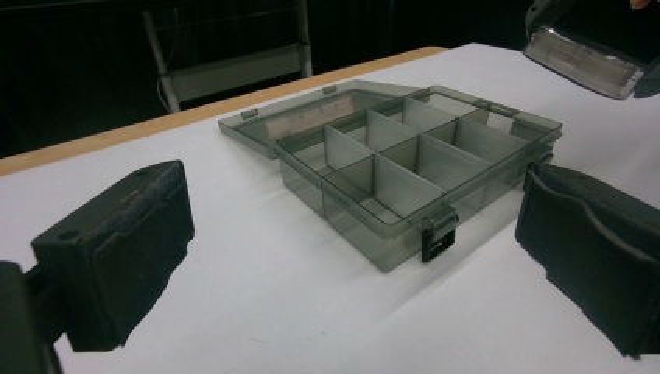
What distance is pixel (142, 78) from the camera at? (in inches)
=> Approximately 56.1 inches.
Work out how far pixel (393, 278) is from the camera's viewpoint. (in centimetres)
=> About 20.7 centimetres.
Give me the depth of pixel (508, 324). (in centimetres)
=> Close to 17.9 centimetres.
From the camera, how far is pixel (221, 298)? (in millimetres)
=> That's 199 millimetres.
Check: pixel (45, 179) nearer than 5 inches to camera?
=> no
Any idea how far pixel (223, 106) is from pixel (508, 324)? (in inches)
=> It comes to 17.4 inches.
